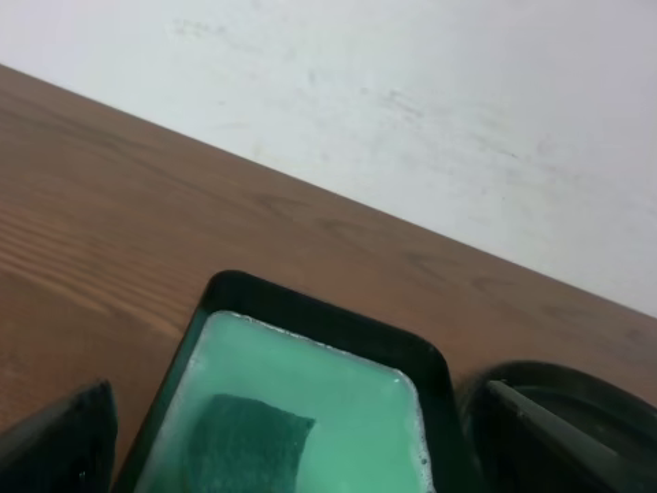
Question: Find the depth of the spot at x=336, y=170.
Answer: Around 60.6 cm.

Question: Give me the depth of the spot at x=210, y=415.
Answer: Its depth is about 23.8 cm.

Question: Can you see whether the spot at x=459, y=184 or the spot at x=192, y=233 is farther from the camera?
Answer: The spot at x=459, y=184 is deeper.

Question: The spot at x=353, y=171 and the spot at x=385, y=370: which is further from the camera?
Answer: The spot at x=353, y=171 is the more distant one.

Question: The spot at x=336, y=170 from the spot at x=459, y=184, distance?
Answer: I get 16.7 cm.

